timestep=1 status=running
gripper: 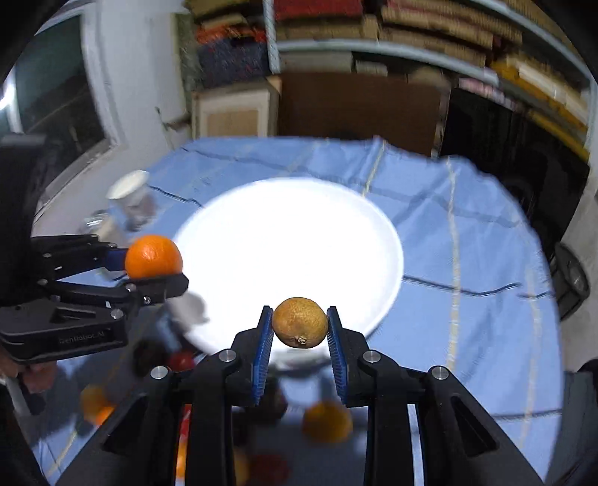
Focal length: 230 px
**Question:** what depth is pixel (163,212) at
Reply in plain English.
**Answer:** The camera is separated from pixel (163,212) by 35.3 centimetres.

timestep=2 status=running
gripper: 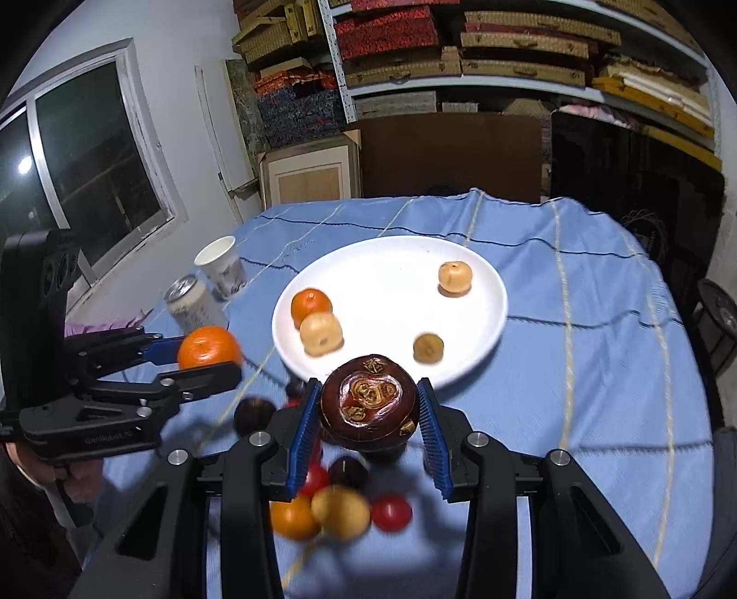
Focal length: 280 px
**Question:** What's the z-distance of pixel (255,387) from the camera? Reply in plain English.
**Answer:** The range from the camera to pixel (255,387) is 28.2 centimetres.

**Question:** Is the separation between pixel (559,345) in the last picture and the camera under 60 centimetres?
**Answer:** yes

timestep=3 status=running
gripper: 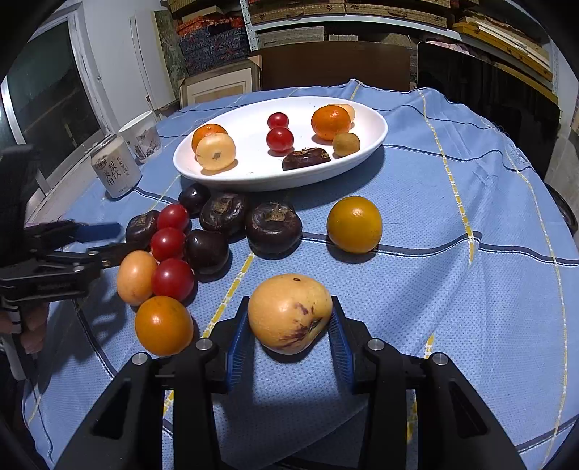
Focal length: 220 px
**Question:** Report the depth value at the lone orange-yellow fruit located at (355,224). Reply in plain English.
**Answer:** The camera is separated from the lone orange-yellow fruit located at (355,224) by 12.8 centimetres.

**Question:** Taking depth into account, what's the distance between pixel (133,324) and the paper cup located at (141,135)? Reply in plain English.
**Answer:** The vector from pixel (133,324) to the paper cup located at (141,135) has a length of 32.3 centimetres.

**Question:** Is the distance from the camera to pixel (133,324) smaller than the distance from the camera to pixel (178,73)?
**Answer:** yes

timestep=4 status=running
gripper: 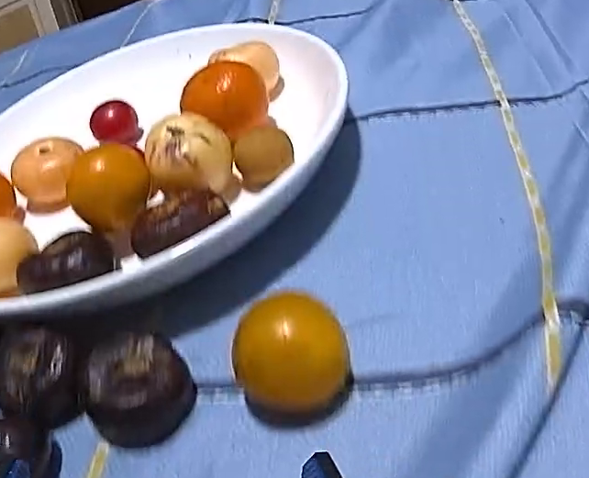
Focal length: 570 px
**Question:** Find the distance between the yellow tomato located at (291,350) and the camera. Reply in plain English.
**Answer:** The camera depth at the yellow tomato located at (291,350) is 16.3 centimetres.

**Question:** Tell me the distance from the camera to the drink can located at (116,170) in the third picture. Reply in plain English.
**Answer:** The camera depth at the drink can located at (116,170) in the third picture is 23.4 centimetres.

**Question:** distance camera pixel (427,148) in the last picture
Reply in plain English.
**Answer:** Pixel (427,148) in the last picture has a depth from the camera of 27.1 centimetres.

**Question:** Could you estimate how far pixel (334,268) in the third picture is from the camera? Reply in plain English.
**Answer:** Pixel (334,268) in the third picture is at a depth of 14.5 centimetres.

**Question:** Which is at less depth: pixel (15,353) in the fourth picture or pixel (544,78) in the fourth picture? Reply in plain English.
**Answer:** Comparing pixel (15,353) in the fourth picture with pixel (544,78) in the fourth picture, the nearer to the camera is pixel (15,353) in the fourth picture.

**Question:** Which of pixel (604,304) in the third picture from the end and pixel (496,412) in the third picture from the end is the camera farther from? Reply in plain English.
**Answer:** Given pixel (604,304) in the third picture from the end and pixel (496,412) in the third picture from the end, the farther one from the lens is pixel (604,304) in the third picture from the end.

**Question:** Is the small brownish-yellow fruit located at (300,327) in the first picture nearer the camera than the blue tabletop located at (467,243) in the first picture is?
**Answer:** yes

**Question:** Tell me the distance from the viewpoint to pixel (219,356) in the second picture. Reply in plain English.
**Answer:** The range from the camera to pixel (219,356) in the second picture is 15.3 centimetres.

